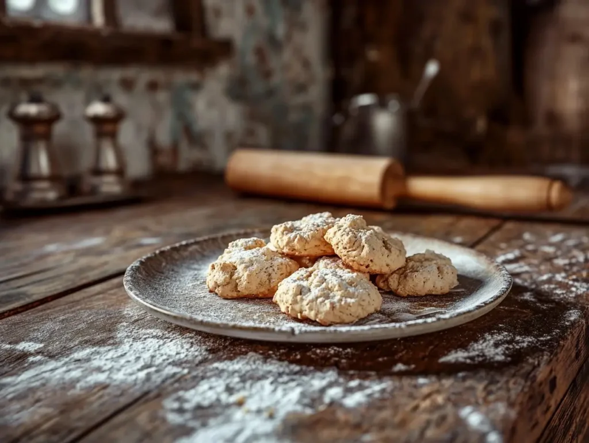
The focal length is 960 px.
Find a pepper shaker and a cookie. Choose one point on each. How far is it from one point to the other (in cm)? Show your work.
Pepper shaker: at (34, 153), depth: about 99.4 cm
Cookie: at (328, 296), depth: about 58.4 cm
Offset in the image plane: about 31.2 cm
Depth offset = 99.4 - 58.4 = 41.0 cm
Total distance = sqrt(offset in the image plane^2 + depth offset^2) = sqrt(31.2^2 + 41.0^2) = 51.5 cm
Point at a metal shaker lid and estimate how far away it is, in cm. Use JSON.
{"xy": [34, 111], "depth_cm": 97.8}
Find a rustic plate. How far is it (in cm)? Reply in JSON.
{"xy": [265, 321], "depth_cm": 59.6}
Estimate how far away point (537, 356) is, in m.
0.571
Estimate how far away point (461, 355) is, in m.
0.572
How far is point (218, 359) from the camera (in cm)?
57.3
